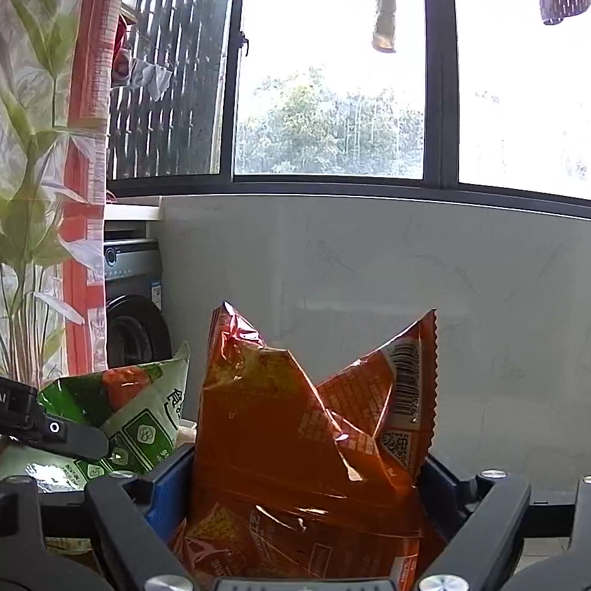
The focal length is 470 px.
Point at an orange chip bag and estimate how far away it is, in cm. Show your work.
Position in the image: (303, 473)
Edge pixels: (196, 439), (426, 452)
Span in pixels = √((426 - 196)² + (452 - 439)²) = 230 px
True span ≈ 5.7 cm
Distance = focal length × true span / span in pixels = 470 × 5.7 / 230 = 11.6 cm
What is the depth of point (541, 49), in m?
1.246
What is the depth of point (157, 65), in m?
1.439
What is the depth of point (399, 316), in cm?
142.0
